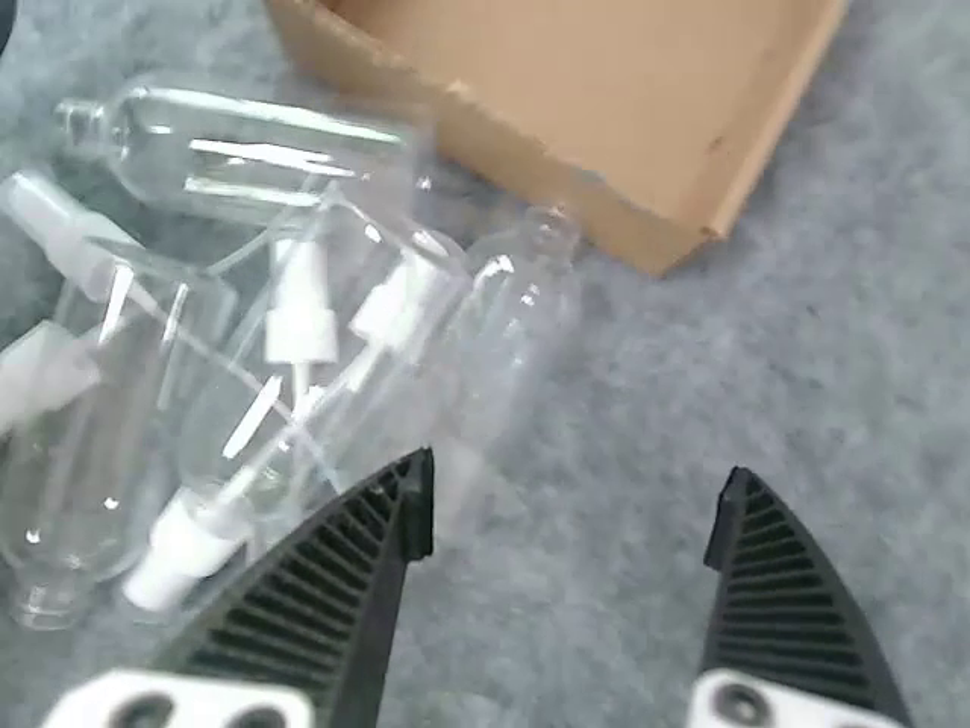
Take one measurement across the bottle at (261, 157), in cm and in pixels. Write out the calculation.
Real size ≈ 12.9 cm
Endpoints: (57, 119), (413, 186)
Size in the image = √((413 - 57)² + (186 - 119)²) = 362 px
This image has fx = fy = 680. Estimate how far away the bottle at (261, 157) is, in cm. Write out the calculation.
Depth = focal length · real size / size in the image = 680 · 12.9 / 362 = 24.2 cm
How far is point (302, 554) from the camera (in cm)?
10.2
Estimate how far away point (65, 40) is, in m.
0.247
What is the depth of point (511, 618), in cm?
22.9
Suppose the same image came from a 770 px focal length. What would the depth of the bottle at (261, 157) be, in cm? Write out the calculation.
Depth = focal length · real size / size in the image = 770 · 12.9 / 362 = 27.4 cm
